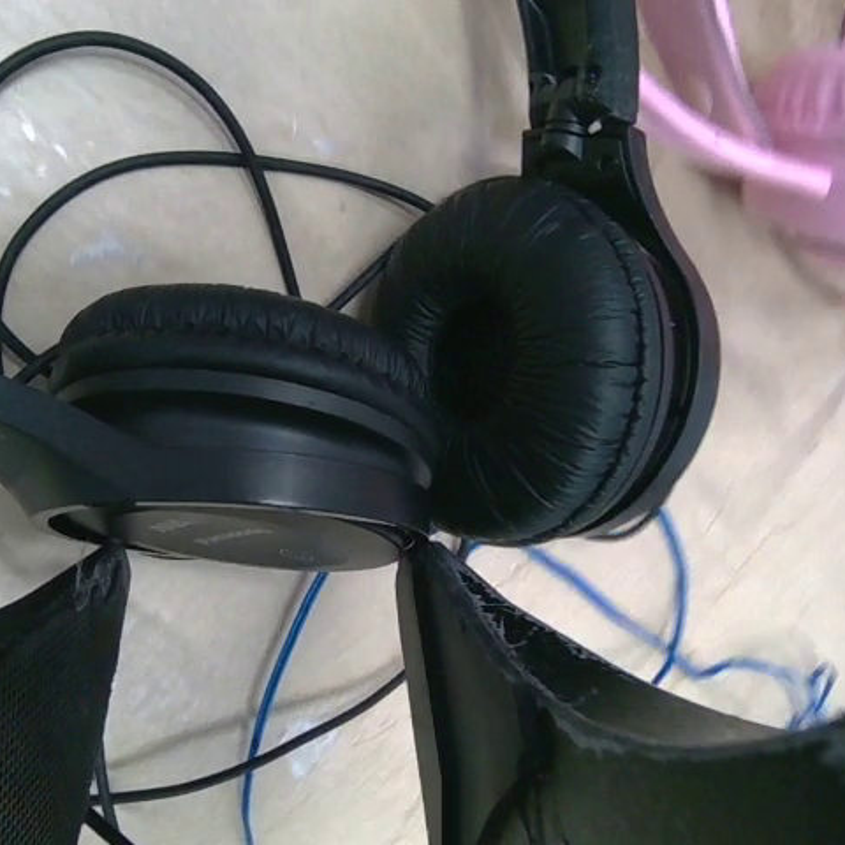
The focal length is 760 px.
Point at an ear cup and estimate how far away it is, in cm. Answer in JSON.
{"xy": [516, 303], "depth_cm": 13.5}
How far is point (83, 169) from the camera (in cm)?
14.4
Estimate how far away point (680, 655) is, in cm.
25.5
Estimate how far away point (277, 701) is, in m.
0.192
